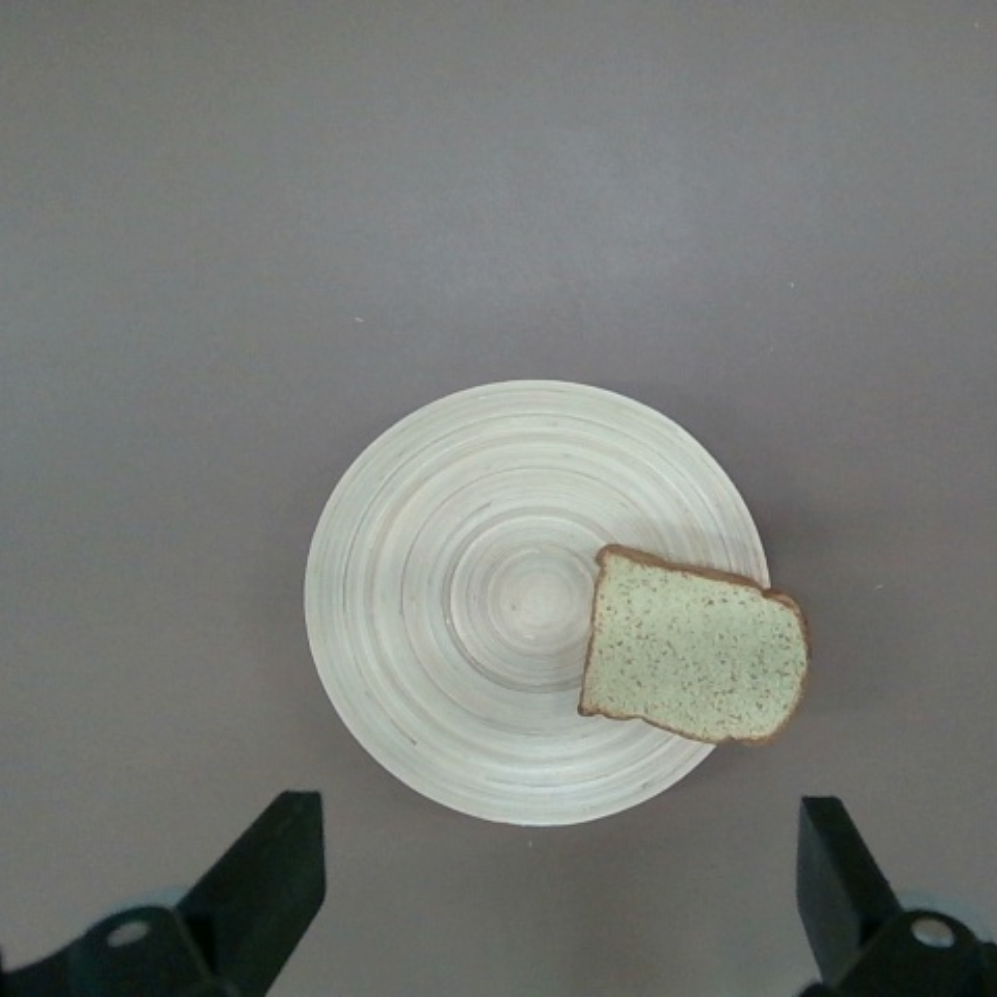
Is the bread at column 698, row 653 left or right of the gripper, and by how much, in inches? Answer: 2.5 inches right
Would a move to the left bring the gripper in line with the plate at column 449, row 582? Answer yes or no. Answer: Yes
From where this photo was taken, how far away is the plate at column 449, row 582, in inches? Answer: 21.3 inches
